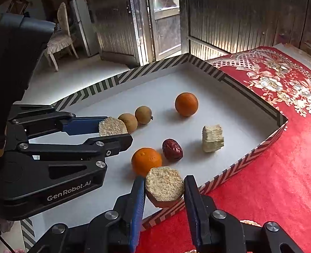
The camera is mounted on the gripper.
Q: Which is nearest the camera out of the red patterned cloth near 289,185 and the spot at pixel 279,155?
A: the red patterned cloth near 289,185
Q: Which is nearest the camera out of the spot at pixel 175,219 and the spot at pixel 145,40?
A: the spot at pixel 175,219
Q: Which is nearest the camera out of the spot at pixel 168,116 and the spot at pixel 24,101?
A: the spot at pixel 168,116
